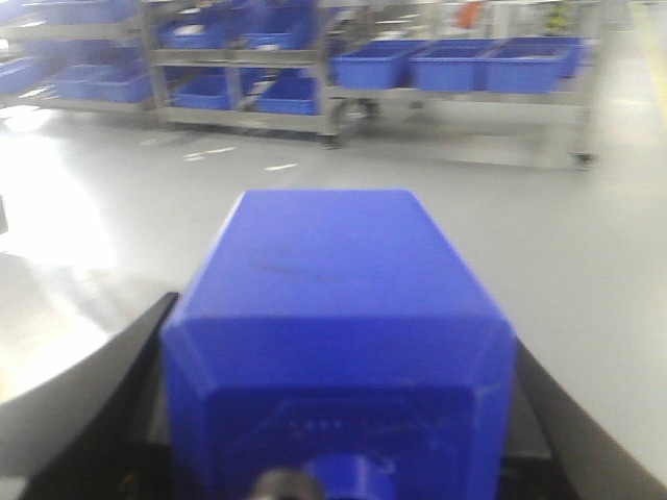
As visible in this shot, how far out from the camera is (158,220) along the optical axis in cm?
258.0

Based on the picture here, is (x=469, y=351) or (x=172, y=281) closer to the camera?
(x=469, y=351)

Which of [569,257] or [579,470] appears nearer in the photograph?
[579,470]

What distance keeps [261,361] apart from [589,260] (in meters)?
2.120

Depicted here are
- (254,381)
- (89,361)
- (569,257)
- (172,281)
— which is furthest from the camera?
(172,281)

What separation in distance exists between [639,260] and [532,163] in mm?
936

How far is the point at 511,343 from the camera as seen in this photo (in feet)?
0.245

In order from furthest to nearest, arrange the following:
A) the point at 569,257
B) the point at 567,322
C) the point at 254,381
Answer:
the point at 569,257 → the point at 567,322 → the point at 254,381

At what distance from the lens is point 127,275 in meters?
2.157

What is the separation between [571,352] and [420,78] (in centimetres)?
172.7

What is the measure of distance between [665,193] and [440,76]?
1.186m

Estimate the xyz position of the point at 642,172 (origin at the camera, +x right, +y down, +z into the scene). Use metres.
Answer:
(1.551, -0.263, 2.507)

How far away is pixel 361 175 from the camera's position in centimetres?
277.3

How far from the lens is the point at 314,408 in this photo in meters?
0.068

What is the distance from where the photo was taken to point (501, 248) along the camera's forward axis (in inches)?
80.97

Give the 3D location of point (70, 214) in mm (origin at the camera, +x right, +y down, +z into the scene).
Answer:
(-1333, -68, 2760)

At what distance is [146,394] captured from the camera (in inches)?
3.48

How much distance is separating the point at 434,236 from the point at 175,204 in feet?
9.014

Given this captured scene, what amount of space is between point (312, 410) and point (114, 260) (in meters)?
2.389

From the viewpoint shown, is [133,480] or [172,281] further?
[172,281]

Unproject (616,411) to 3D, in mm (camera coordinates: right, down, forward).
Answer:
(759, 477, 1335)

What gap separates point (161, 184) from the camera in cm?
299.0

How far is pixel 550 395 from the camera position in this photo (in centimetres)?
8.6
